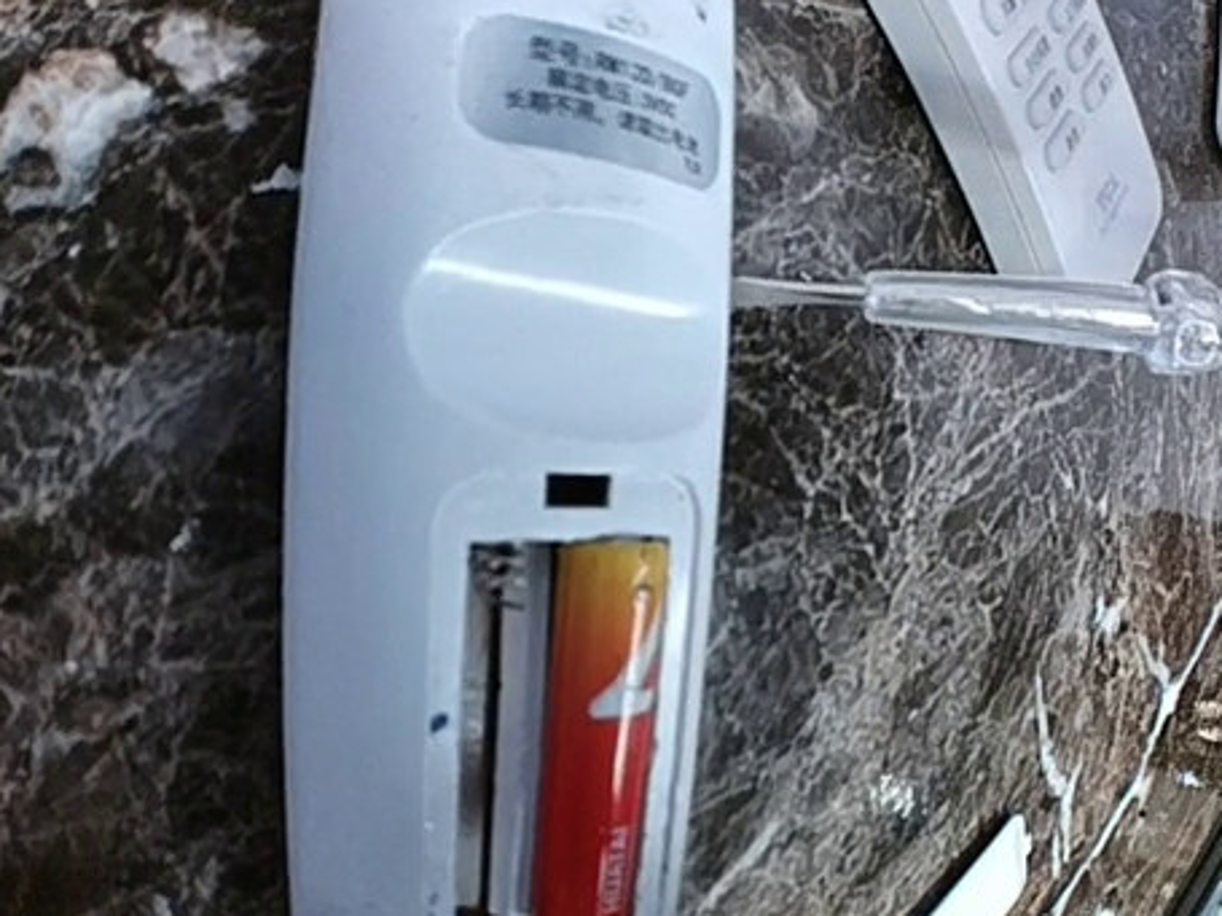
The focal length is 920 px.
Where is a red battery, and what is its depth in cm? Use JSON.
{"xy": [611, 584], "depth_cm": 8.4}
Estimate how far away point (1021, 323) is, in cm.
9.1
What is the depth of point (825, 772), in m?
0.137
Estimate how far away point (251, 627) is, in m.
0.088
